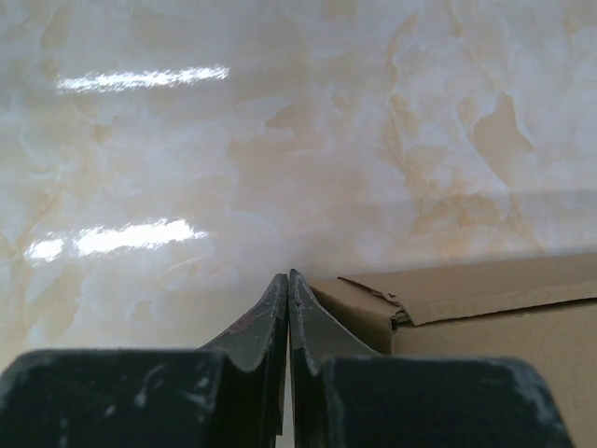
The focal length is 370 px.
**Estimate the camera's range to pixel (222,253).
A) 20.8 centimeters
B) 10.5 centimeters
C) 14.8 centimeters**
C)

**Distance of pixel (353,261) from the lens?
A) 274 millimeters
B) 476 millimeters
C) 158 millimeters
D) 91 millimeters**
C)

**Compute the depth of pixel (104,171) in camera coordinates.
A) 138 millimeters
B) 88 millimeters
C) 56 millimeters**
A)

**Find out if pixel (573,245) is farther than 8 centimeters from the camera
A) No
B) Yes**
B)

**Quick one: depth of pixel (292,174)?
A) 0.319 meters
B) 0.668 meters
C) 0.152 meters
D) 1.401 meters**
C)

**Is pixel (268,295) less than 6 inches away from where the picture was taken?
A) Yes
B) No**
A)

